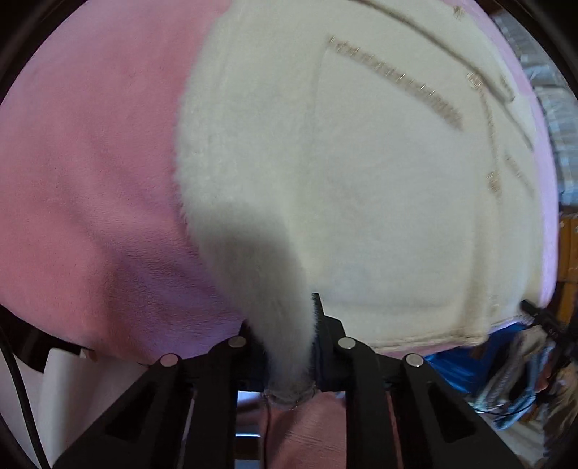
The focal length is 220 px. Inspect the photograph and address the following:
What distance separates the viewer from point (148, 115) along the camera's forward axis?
90mm

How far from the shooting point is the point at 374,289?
0.129 meters

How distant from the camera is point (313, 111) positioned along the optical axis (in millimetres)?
109

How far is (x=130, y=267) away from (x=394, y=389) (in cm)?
13.3

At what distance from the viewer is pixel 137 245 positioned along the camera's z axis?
94mm

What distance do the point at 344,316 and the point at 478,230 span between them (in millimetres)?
157

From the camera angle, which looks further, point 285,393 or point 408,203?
point 408,203

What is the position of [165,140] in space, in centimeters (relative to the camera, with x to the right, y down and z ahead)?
(-6.3, -5.4, 9.4)

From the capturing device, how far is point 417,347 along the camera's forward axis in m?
0.144

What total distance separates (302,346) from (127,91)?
170 mm

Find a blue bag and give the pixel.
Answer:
(466, 361)

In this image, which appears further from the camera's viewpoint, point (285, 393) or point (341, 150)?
point (341, 150)

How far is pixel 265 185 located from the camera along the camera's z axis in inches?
4.08

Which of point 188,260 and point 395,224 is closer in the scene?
point 188,260

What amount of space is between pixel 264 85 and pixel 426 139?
11.9 cm

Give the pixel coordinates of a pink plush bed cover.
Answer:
(90, 173)

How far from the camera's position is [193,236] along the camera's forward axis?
9.9 cm

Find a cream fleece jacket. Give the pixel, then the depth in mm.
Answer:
(379, 188), 122 mm

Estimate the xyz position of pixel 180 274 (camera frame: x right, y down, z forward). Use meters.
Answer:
(-0.053, 0.015, 0.101)

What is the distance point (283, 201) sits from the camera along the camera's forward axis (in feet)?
0.355
